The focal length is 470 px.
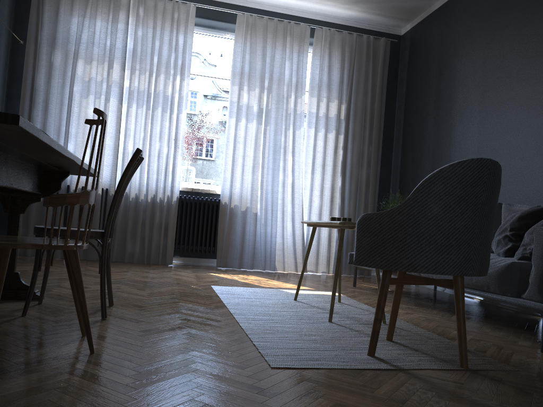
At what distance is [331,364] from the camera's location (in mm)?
1711

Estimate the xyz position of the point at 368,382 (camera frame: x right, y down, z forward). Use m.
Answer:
(0.32, 0.56, 1.54)

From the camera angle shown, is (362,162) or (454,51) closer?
(454,51)

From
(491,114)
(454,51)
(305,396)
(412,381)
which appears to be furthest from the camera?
(454,51)

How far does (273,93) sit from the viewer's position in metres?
5.19

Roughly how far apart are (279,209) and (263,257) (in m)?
0.55

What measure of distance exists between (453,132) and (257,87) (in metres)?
2.09

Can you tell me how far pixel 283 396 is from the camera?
136cm

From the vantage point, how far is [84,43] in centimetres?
478

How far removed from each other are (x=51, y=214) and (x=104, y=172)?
65 centimetres

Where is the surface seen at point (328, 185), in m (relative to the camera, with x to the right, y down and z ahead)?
(0.64, -0.29, 5.32)

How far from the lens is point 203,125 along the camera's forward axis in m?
4.98

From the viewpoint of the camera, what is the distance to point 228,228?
501cm

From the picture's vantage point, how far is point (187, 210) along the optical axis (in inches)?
196

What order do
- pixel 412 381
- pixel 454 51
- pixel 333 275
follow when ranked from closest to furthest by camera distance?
pixel 412 381 → pixel 454 51 → pixel 333 275

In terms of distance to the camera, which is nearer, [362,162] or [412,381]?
[412,381]

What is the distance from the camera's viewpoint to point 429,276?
9.95ft

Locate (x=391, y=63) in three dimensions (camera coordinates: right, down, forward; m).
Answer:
(1.45, -1.79, 5.72)

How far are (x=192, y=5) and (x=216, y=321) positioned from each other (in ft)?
12.7

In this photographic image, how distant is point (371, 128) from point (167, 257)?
108 inches

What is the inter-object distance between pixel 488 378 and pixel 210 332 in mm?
1123

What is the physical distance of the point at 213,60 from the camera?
544 cm

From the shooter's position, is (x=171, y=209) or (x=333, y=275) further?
(x=333, y=275)
